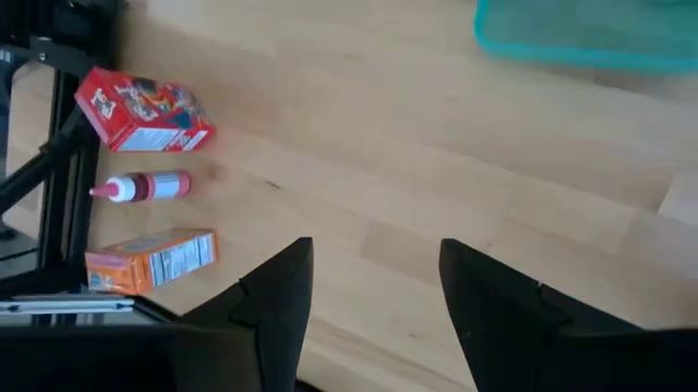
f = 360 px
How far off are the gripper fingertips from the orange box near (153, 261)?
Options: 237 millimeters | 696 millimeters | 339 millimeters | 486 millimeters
339 millimeters
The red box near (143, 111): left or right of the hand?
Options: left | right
left
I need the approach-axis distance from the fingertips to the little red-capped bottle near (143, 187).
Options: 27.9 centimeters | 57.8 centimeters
27.9 centimeters
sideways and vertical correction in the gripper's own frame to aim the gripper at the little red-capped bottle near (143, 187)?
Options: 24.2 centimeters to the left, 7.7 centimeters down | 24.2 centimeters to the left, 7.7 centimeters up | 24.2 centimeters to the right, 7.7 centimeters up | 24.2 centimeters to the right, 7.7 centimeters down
24.2 centimeters to the left, 7.7 centimeters down
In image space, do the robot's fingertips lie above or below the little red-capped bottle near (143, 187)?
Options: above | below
below
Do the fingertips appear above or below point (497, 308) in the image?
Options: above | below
above
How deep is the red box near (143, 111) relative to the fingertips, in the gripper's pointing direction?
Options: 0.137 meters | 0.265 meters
0.265 meters
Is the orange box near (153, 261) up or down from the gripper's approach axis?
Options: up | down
down
